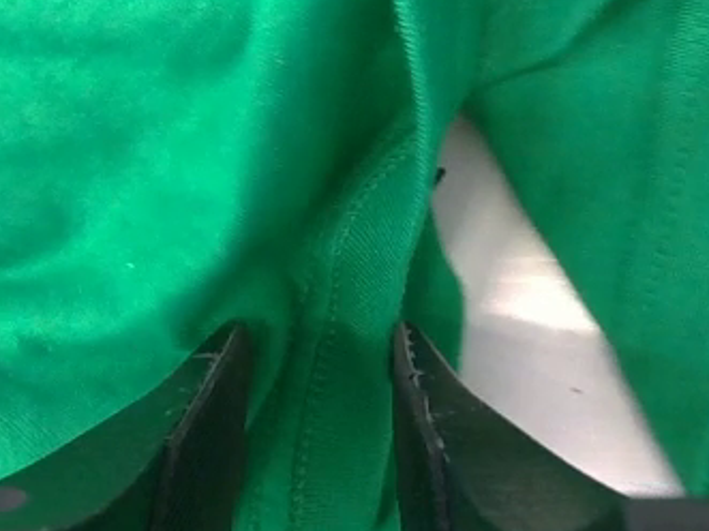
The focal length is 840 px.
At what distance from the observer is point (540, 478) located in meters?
0.083

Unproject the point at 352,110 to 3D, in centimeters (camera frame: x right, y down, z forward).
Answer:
(0.0, -2.5, 13.5)

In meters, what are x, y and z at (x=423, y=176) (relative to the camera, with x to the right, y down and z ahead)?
(0.011, -0.014, 0.133)

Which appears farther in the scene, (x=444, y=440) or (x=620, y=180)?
(x=620, y=180)

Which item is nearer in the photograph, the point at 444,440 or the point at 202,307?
the point at 444,440

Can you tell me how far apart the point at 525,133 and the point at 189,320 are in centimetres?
6.7

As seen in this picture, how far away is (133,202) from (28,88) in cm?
2.4

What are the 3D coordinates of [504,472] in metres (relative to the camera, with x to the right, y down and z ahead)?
(0.015, 0.021, 0.085)

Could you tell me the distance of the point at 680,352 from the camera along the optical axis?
14.1 centimetres

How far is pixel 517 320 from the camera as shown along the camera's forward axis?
0.163 meters

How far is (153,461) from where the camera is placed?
0.088 m

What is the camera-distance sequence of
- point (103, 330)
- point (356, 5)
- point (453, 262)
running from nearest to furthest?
1. point (356, 5)
2. point (103, 330)
3. point (453, 262)

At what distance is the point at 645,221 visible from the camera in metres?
0.141

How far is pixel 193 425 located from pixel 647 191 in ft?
0.279

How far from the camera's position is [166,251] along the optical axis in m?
0.137

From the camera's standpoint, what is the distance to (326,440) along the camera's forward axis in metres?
0.153

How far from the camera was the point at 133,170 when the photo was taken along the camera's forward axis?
13.7 cm

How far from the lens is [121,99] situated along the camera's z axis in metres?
0.132

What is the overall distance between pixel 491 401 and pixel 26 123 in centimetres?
10.0

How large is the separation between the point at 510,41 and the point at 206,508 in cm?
8.8

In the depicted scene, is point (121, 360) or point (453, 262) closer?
point (121, 360)

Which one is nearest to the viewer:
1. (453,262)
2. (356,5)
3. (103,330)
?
(356,5)

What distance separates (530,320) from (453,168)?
1.30 inches
